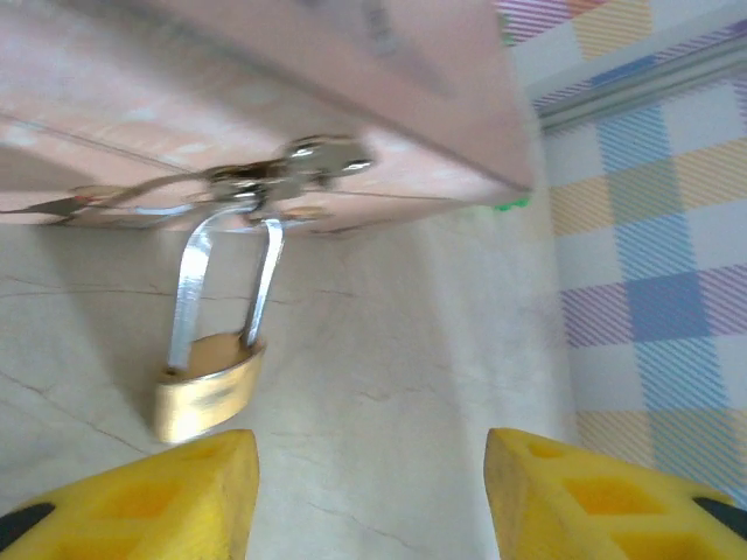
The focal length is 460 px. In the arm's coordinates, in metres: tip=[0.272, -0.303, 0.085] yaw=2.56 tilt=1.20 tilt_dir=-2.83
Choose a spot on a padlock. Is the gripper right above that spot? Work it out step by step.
Padlock: at (208, 393)
Where the gripper would land: (162, 454)
Offset right in the image ≈ -0.004 m
Offset up in the image ≈ 0.015 m
Image right, in the arm's axes = (cos(yaw), sin(yaw)) = (cos(2.56), sin(2.56)) = (-0.836, 0.549)
Image up, in the arm's axes = (-sin(yaw), cos(yaw)) = (-0.549, -0.836)
Move = offset right × image right + offset up × image up = -0.004 × (-0.836, 0.549) + 0.015 × (-0.549, -0.836) = (-0.005, -0.015) m
Target = tip + move = (0.272, -0.303) + (-0.005, -0.015) = (0.267, -0.318) m
Length of the move = √((-0.005)² + (-0.015)²) = 0.016 m
Lined up (within 0.02 m)? 0.016 < 0.02, so yes
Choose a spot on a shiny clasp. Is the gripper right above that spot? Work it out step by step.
Shiny clasp: at (286, 169)
Where the gripper would land: (162, 454)
Offset right in the image ≈ -0.030 m, ignoring height (the point only appears right of the landing spot because of the viewpoint)
Offset up in the image ≈ 0.051 m
Image right, in the arm's axes = (cos(yaw), sin(yaw)) = (cos(2.56), sin(2.56)) = (-0.836, 0.549)
Image up, in the arm's axes = (-sin(yaw), cos(yaw)) = (-0.549, -0.836)
Move = offset right × image right + offset up × image up = -0.030 × (-0.836, 0.549) + 0.051 × (-0.549, -0.836) = (-0.003, -0.059) m
Target = tip + move = (0.272, -0.303) + (-0.003, -0.059) = (0.269, -0.362) m
Length of the move = √((-0.003)² + (-0.059)²) = 0.059 m
Lined up (within 0.02 m)? 0.059 ≥ 0.02, so no
